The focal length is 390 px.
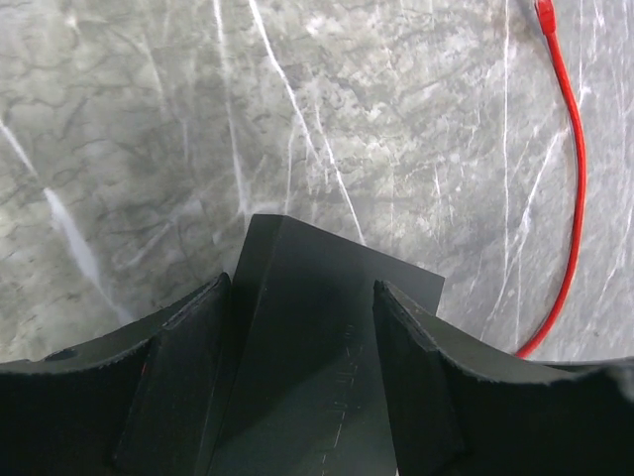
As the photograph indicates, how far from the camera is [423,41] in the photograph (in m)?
0.21

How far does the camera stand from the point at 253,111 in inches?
6.09

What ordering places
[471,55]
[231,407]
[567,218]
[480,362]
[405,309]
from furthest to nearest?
[567,218]
[471,55]
[231,407]
[405,309]
[480,362]

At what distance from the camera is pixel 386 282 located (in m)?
0.15

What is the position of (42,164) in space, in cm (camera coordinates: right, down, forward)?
(-8.3, -2.3, 11.6)

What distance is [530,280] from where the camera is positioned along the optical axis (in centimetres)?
29.6

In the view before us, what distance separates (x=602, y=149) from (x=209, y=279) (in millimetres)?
386

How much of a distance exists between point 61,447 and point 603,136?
447 millimetres

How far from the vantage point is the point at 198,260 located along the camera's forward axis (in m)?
0.15

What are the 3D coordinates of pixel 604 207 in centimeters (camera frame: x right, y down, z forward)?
(28.0, -3.2, 37.1)

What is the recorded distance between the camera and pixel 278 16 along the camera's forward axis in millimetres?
158

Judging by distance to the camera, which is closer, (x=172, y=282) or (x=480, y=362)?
(x=480, y=362)

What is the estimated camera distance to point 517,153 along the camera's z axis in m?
0.27

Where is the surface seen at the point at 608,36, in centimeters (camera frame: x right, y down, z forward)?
(26.4, -18.4, 34.6)

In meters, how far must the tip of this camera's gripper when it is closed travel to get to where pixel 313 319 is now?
0.01

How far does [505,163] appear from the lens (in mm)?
264

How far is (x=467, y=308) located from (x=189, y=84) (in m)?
0.21

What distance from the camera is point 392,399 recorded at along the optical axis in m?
0.12

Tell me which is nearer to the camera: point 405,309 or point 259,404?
point 405,309

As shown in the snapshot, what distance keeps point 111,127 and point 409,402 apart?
123 millimetres

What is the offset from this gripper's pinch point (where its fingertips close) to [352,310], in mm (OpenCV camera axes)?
(21, 11, 10)

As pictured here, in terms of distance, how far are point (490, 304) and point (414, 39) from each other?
0.18m

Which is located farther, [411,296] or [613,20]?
[613,20]

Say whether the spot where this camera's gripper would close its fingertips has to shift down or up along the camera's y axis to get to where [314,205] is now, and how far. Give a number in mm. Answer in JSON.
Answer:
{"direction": "up", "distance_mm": 33}

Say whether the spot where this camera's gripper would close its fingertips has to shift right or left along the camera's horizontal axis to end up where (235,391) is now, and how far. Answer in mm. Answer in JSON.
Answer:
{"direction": "left", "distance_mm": 21}

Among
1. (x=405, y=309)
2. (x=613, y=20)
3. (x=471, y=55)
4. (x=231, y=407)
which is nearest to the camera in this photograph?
(x=405, y=309)

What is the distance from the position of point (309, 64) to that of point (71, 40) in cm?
8.9
